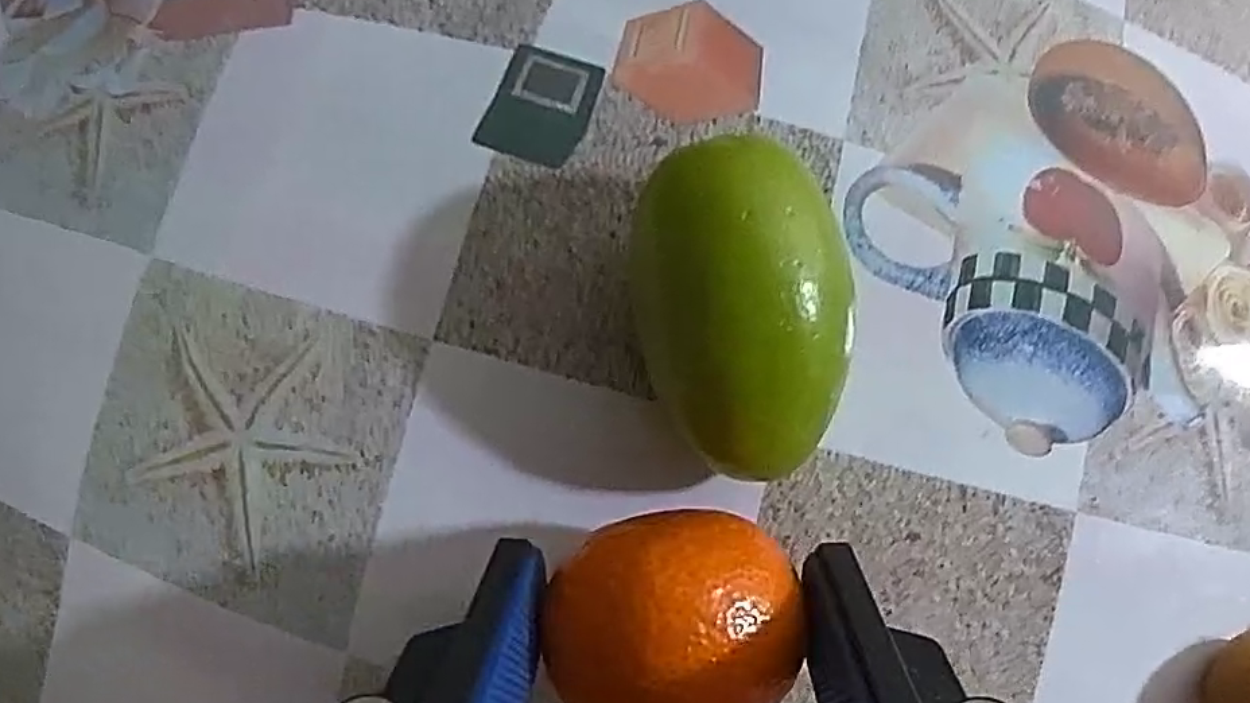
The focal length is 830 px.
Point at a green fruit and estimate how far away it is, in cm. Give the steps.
Location: (734, 255)
Opposite edges: (722, 136), (766, 478)
Size in pixels = sqrt((766 - 722)**2 + (478 - 136)**2) = 345 px
Physical size ~ 5.4 cm
Depth = focal length * physical size / size in pixels = 830 * 5.4 / 345 = 13.0 cm
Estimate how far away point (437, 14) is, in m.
0.16
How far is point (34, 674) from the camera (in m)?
0.13
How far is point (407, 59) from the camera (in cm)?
15.7
